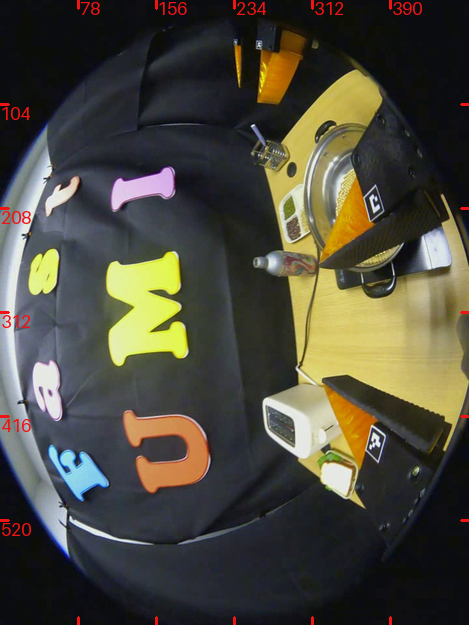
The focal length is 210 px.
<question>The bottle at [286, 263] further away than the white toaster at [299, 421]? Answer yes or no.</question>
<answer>yes</answer>
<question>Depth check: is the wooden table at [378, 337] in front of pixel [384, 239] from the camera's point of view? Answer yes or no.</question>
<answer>no</answer>
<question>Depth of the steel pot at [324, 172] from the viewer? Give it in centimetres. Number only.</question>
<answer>31.2</answer>
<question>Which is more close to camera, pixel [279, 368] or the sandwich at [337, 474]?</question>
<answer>sandwich at [337, 474]</answer>
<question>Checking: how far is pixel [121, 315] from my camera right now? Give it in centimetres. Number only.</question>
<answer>55.0</answer>
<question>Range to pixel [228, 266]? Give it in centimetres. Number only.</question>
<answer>69.5</answer>
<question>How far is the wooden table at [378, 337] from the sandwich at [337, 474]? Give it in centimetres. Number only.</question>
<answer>36.6</answer>
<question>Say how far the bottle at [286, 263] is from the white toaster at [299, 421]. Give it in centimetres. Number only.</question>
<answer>34.1</answer>
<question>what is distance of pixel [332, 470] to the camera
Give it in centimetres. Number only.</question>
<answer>36.5</answer>
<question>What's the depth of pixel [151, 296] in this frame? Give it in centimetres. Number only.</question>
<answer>59.3</answer>
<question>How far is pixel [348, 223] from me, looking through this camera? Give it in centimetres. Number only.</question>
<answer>9.5</answer>
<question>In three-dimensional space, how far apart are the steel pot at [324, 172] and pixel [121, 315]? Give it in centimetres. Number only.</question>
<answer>70.0</answer>
